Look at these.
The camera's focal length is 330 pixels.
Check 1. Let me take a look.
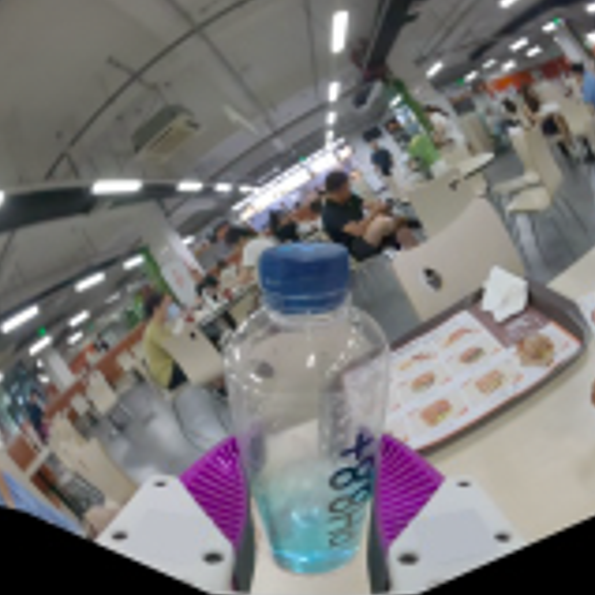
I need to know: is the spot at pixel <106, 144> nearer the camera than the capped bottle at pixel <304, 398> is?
No
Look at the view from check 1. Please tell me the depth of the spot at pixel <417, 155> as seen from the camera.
7.3 feet
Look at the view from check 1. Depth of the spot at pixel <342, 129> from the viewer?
24.7 feet
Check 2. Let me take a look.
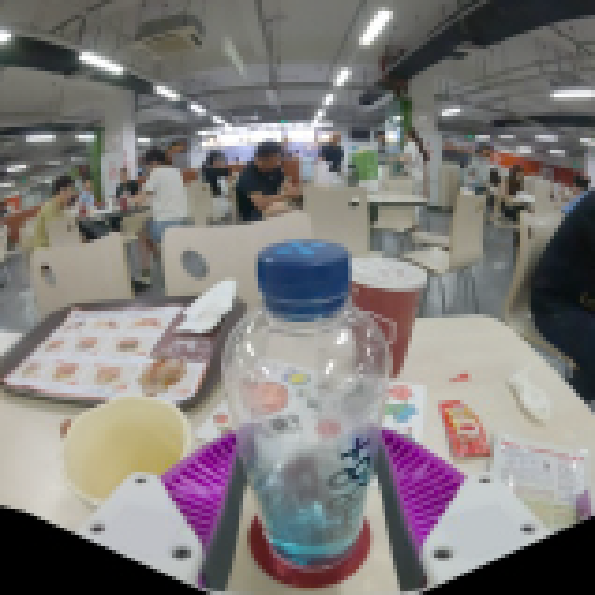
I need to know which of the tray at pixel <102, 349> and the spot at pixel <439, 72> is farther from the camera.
The spot at pixel <439, 72>
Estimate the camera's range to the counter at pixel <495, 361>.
1.2 feet
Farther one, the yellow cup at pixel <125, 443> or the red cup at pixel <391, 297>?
The red cup
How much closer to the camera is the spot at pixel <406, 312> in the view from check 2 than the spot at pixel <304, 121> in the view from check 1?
22.3 feet
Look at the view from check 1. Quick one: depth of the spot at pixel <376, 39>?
13.2 feet
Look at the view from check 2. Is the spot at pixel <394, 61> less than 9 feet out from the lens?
No
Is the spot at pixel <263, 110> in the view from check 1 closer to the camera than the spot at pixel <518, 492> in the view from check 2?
No
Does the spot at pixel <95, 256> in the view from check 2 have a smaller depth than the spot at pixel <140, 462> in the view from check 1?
Yes
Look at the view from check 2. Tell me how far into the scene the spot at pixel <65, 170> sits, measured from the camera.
19.0 feet
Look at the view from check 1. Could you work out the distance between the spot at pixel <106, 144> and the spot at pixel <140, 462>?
14.0 feet
